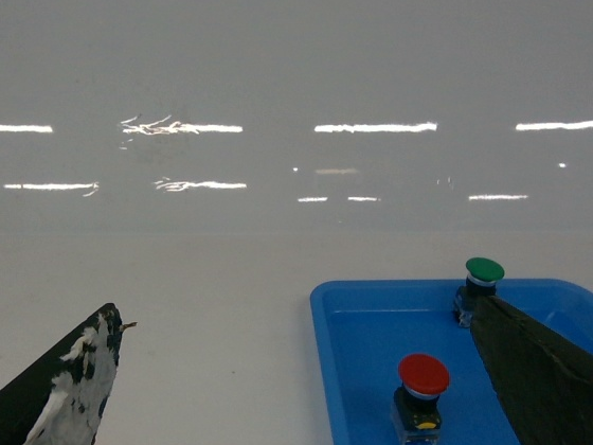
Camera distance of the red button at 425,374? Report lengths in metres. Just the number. 0.327
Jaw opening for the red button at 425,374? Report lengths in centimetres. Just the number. 3.7
